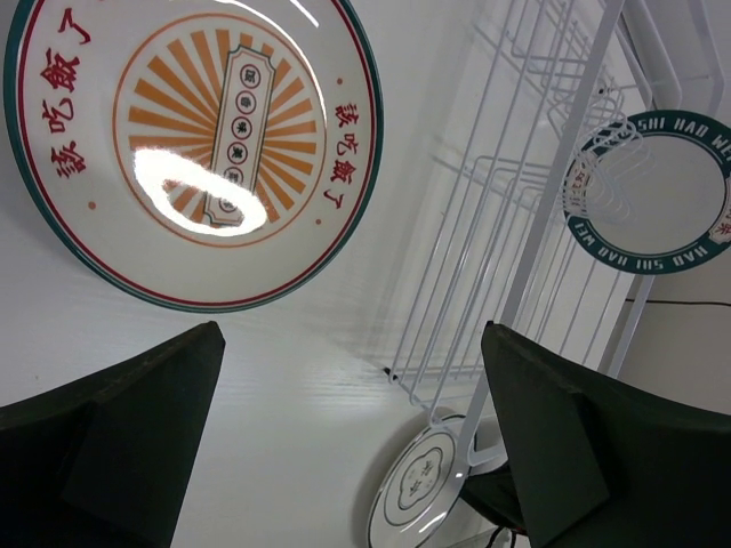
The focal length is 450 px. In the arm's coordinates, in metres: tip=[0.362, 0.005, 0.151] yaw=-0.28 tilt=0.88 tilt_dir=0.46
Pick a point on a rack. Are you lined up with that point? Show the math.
Rack: pixel (506, 263)
Where the gripper would land, going straight down: (185, 248)
Gap right in the image ≈ 0.349 m
Gap up in the image ≈ -0.084 m
Image right, in the arm's axes = (cos(yaw), sin(yaw)) = (cos(-0.28), sin(-0.28)) = (0.961, -0.276)
Image up, in the arm's axes = (-sin(yaw), cos(yaw)) = (0.276, 0.961)
Move = gap right · image right + gap up · image up = 0.349 · (0.961, -0.276) + (-0.084) · (0.276, 0.961) = (0.312, -0.177) m
Target = tip + move = (0.362, 0.005) + (0.312, -0.177) = (0.674, -0.172) m
Distance to move = √(0.312² + (-0.177)²) = 0.359 m
Lined up (within 0.02 m)? 0.359 ≥ 0.02, so no
